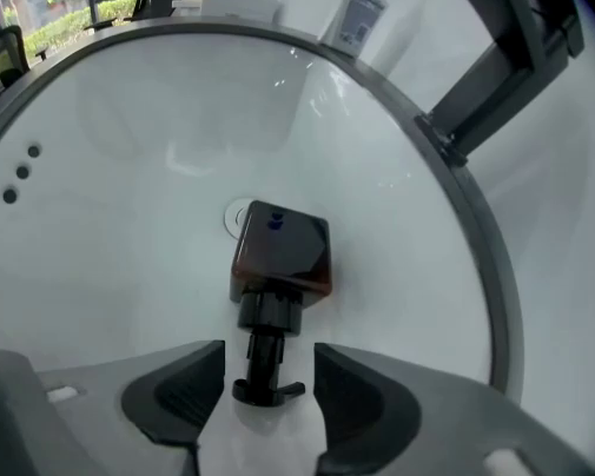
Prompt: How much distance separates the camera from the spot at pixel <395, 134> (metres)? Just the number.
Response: 0.133

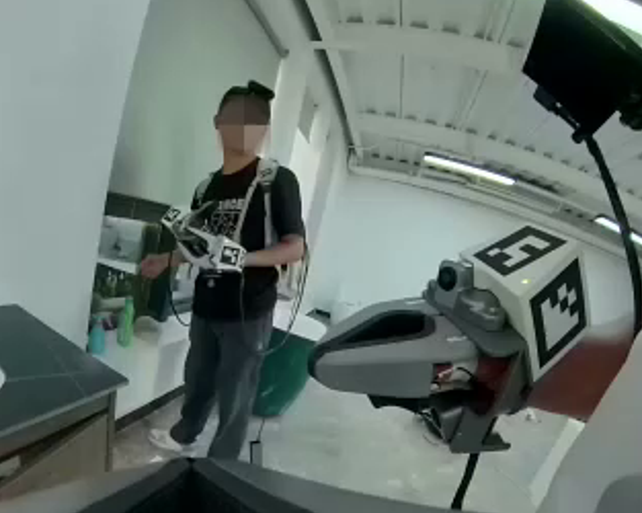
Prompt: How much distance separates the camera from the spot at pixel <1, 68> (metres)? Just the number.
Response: 0.414

